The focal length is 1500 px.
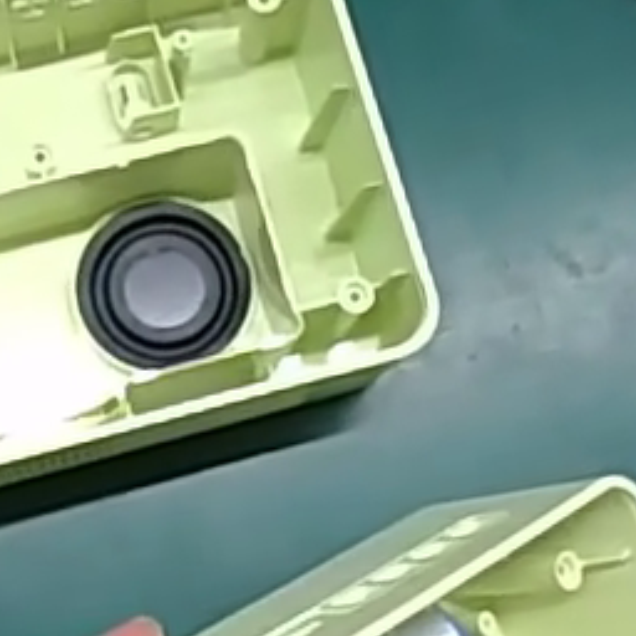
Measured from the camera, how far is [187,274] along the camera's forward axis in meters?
0.343

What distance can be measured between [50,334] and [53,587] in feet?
0.207

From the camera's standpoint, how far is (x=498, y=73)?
37.3 centimetres

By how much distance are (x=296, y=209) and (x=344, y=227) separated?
12 mm

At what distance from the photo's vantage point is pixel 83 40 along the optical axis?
0.354 metres

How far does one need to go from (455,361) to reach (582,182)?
5.5 centimetres

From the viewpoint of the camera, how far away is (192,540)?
0.340m

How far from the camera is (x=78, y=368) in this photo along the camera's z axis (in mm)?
355

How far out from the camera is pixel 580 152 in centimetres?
37.0

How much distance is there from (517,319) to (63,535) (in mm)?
118

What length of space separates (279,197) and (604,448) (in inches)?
3.79

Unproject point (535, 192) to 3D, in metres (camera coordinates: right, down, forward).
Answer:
(0.052, -0.030, 0.367)

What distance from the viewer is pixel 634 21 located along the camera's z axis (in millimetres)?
377

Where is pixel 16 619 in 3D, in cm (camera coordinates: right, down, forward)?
(-6.8, 6.9, 33.6)

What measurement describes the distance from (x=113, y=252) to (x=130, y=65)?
0.046 metres

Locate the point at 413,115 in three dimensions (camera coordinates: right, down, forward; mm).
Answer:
(23, -49, 369)

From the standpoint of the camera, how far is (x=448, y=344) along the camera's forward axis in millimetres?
356

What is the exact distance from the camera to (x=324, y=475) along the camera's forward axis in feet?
1.138
